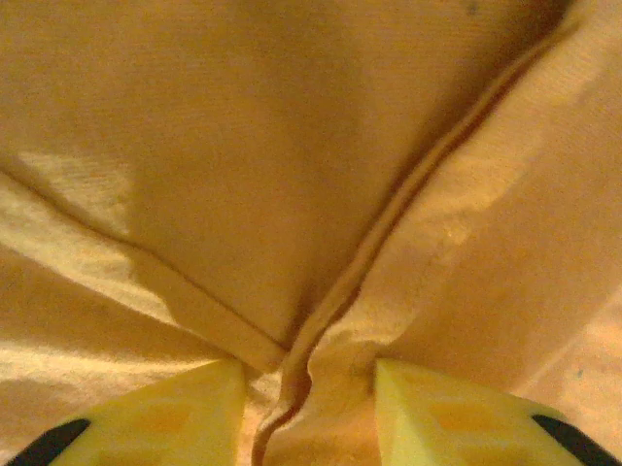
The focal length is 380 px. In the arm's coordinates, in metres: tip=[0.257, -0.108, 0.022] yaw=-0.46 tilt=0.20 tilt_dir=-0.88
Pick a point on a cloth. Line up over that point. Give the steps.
Cloth: at (305, 191)
Spot straight below the gripper: (308, 378)
Gap right in the picture ≈ 0.001 m
Gap up in the picture ≈ 0.046 m
Picture right, in the arm's axes = (cos(yaw), sin(yaw)) = (cos(-0.46), sin(-0.46)) = (0.896, -0.444)
Picture up, in the arm's axes = (-sin(yaw), cos(yaw)) = (0.444, 0.896)
Move = gap right · picture right + gap up · picture up = 0.001 · (0.896, -0.444) + 0.046 · (0.444, 0.896) = (0.021, 0.041) m
Target = tip + move = (0.257, -0.108) + (0.021, 0.041) = (0.278, -0.067) m
Length of the move = √(0.021² + 0.041²) = 0.046 m
Lined up already (within 0.02 m)? 0.046 ≥ 0.02, so no
